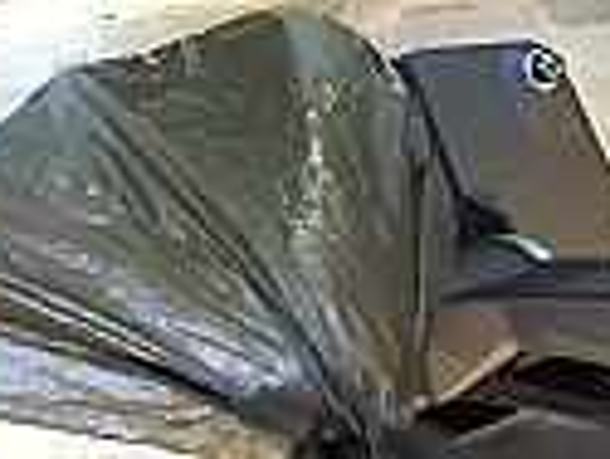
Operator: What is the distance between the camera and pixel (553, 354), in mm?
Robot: It's roughly 224 millimeters from the lens.
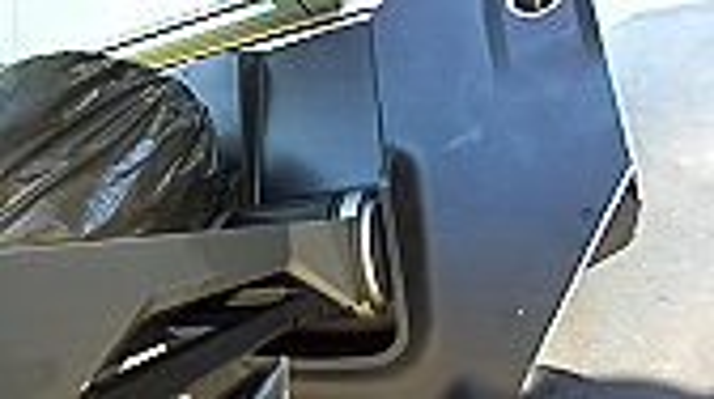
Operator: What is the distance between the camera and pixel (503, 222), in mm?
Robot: It's roughly 377 millimeters from the lens.
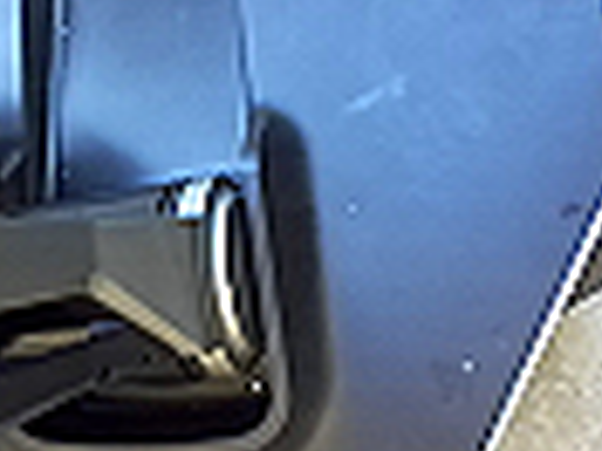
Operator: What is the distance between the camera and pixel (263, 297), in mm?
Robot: It's roughly 378 millimeters from the lens.
